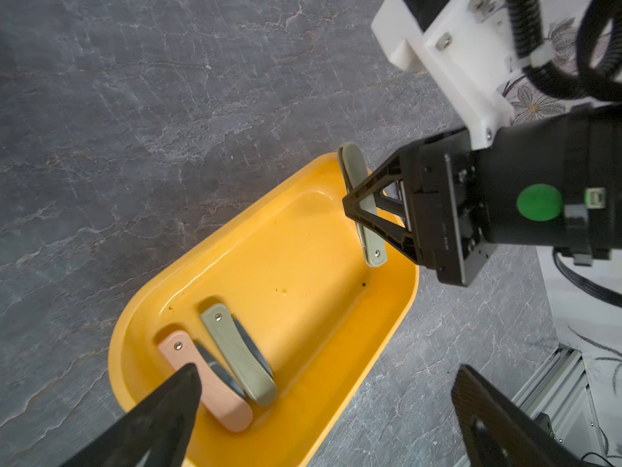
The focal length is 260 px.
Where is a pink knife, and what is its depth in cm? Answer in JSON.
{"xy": [212, 390], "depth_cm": 21.4}
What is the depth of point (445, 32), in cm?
12.2
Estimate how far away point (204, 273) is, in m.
0.229
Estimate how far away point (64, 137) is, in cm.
19.5
